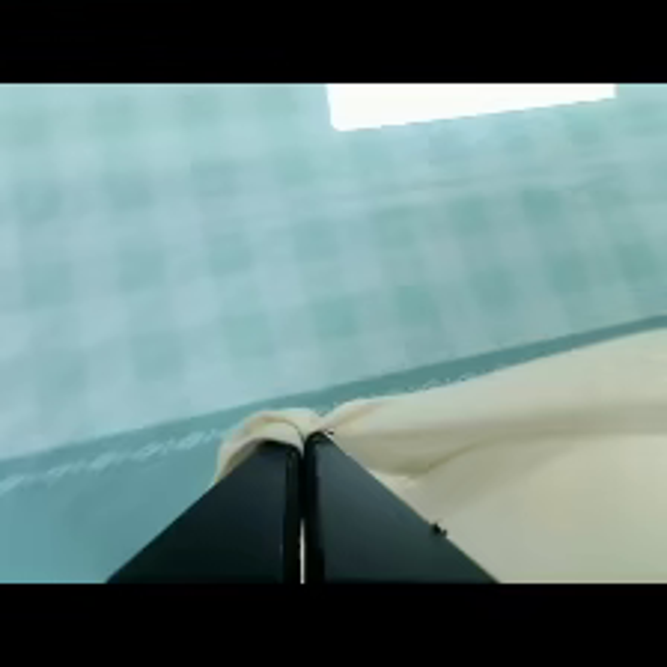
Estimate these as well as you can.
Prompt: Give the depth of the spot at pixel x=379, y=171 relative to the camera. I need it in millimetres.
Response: ~684mm

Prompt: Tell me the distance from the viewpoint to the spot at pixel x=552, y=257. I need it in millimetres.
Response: ~678mm

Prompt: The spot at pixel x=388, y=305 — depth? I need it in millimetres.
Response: ~635mm

